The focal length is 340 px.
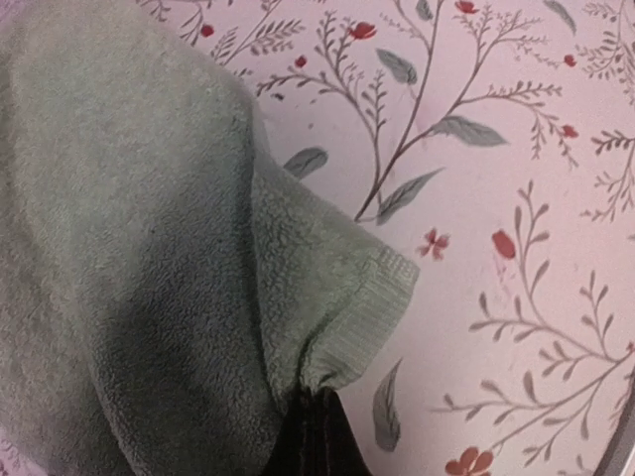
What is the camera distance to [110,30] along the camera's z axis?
0.483 ft

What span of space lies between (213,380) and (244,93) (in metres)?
0.109

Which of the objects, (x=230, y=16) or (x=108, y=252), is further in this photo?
(x=230, y=16)

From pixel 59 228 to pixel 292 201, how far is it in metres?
0.102

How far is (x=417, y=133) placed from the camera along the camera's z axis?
0.118 meters

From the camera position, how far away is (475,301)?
101mm

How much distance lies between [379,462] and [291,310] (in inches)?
2.39

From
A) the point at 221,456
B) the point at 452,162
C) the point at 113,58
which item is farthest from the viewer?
the point at 113,58

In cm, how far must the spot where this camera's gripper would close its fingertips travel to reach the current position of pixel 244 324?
3.3

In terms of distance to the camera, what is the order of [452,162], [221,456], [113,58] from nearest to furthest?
1. [221,456]
2. [452,162]
3. [113,58]

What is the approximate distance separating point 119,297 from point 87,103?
99 millimetres

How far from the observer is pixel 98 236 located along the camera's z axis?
0.372 ft

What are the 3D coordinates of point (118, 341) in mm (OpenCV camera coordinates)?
(-69, 38, 102)

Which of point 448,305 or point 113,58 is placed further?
point 113,58

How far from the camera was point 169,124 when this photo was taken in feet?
0.407

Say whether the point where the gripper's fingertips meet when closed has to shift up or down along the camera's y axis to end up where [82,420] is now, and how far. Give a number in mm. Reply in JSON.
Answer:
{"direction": "down", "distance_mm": 20}

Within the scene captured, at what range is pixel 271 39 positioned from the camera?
13.9 centimetres

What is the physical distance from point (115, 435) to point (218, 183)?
0.101 meters

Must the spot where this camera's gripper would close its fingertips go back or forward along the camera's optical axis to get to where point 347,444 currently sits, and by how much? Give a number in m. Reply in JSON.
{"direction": "back", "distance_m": 0.029}

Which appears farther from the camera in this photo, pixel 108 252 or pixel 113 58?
pixel 113 58

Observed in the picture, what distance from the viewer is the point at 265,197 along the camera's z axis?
0.111 meters

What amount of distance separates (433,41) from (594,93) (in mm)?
82

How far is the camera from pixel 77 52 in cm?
14.4

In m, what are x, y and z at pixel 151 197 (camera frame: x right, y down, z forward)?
(-0.061, -0.013, 0.116)

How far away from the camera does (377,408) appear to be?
0.099m

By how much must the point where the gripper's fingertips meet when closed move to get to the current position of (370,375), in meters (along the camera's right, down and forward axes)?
(0.018, -0.006, 0.008)

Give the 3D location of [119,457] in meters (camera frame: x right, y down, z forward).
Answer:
(-0.073, 0.084, 0.093)
